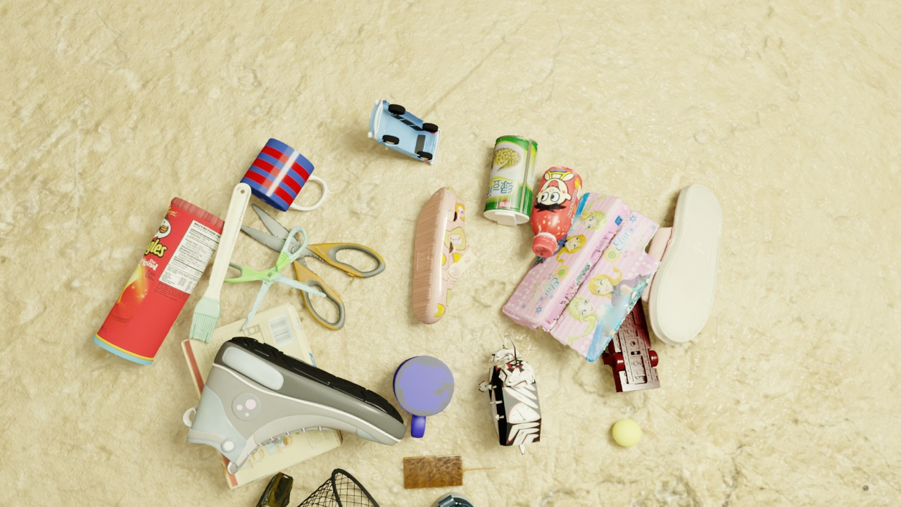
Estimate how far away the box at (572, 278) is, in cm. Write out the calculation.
Edges: (620, 200), (531, 328)
Actual span parallel to the image plane ~ 22.1 cm
Span in pixels = sqrt((620 - 531)**2 + (328 - 200)**2) = 156 px
Focal length ~ 650 px
Depth = focal length * actual span / span in pixels = 650 * 22.1 / 156 = 92.1 cm
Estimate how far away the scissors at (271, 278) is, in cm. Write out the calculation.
Edges: (223, 280), (307, 244)
Actual span parallel to the image plane ~ 12.6 cm
Span in pixels = sqrt((307 - 223)**2 + (280 - 244)**2) = 91 px
Depth = focal length * actual span / span in pixels = 650 * 12.6 / 91 = 90.0 cm
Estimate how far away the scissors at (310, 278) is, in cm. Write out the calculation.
Edges: (251, 206), (385, 265)
Actual span parallel to the image plane ~ 21.3 cm
Span in pixels = sqrt((385 - 251)**2 + (265 - 206)**2) = 146 px
Depth = focal length * actual span / span in pixels = 650 * 21.3 / 146 = 94.8 cm
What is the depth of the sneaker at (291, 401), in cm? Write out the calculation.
Edges: (214, 358), (400, 440)
Actual span parallel to the image plane ~ 25.6 cm
Span in pixels = sqrt((400 - 214)**2 + (440 - 358)**2) = 203 px
Depth = focal length * actual span / span in pixels = 650 * 25.6 / 203 = 82.0 cm
